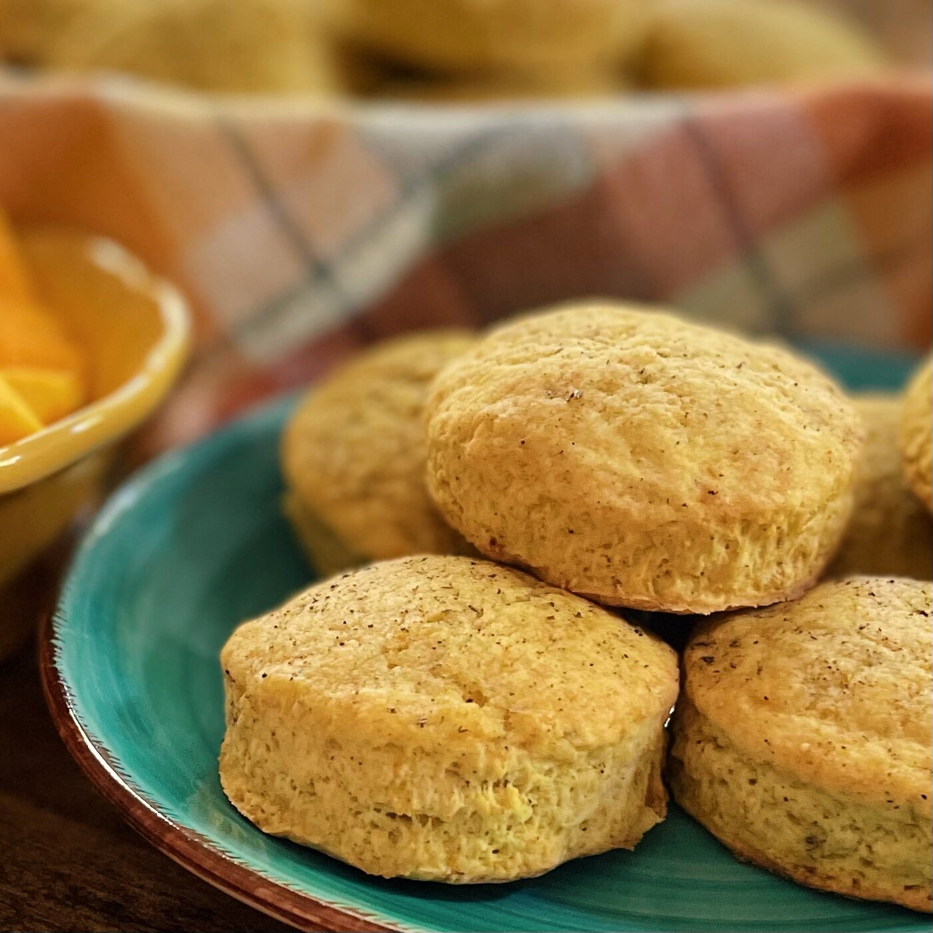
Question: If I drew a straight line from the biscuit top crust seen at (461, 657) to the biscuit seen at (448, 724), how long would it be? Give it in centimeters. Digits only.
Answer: 1.3

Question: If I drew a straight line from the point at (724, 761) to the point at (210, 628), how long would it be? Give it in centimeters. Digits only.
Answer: 10.8

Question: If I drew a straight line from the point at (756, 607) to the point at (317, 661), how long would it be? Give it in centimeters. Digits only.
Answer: 6.8

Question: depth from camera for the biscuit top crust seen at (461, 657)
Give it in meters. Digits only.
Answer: 0.233

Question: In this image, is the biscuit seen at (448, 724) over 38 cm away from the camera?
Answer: no

